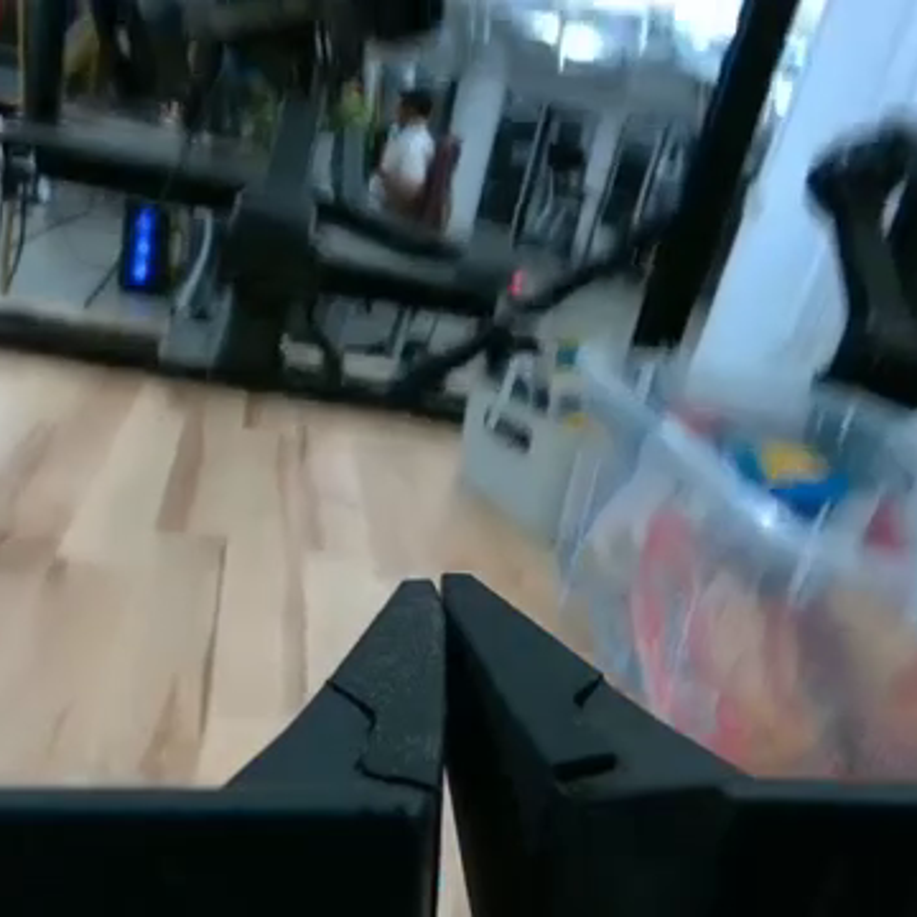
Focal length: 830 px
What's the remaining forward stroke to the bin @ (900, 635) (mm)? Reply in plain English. The approach depth from the fingertips to the bin @ (900, 635) is about 144 millimetres.
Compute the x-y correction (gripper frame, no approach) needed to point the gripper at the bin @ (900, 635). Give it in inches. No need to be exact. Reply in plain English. In the gripper's frame, pointing the fingers straight at the bin @ (900, 635) calls for a shift of 7 inches to the right and 4 inches down.
